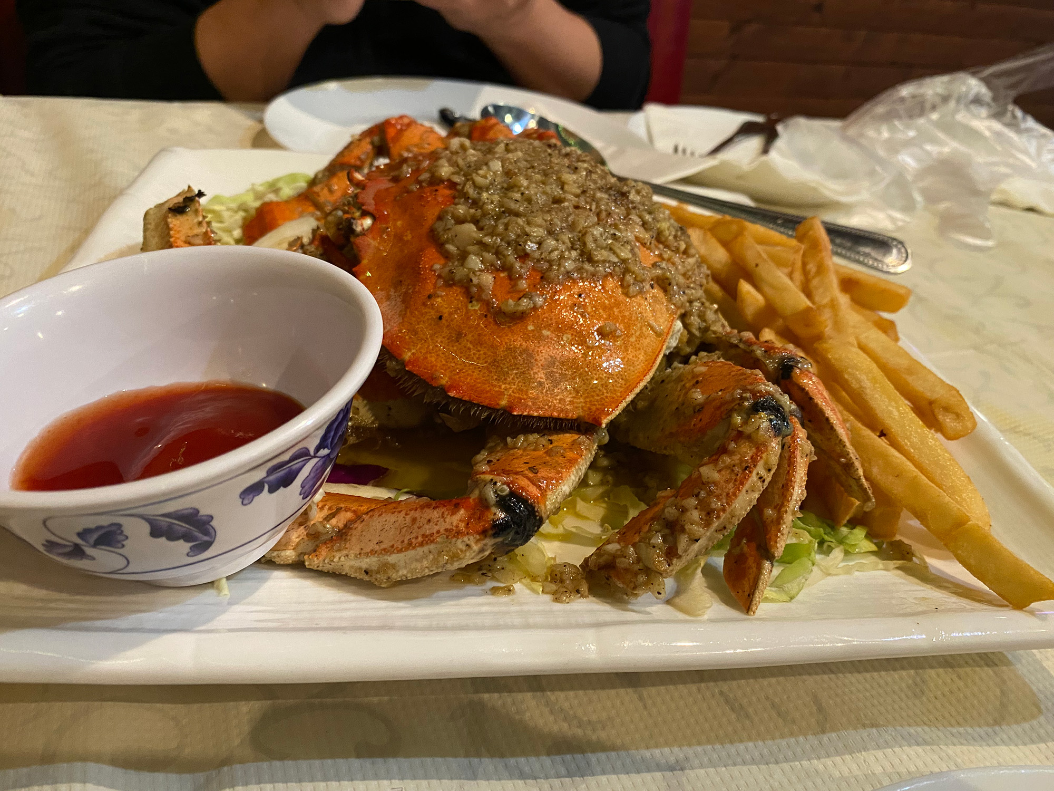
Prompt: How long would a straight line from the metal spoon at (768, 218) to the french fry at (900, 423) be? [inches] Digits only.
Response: 6.0

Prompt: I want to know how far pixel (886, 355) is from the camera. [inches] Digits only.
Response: 9.7

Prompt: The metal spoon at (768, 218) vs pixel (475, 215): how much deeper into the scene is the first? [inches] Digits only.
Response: 5.2

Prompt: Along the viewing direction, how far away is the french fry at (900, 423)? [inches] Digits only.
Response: 8.8

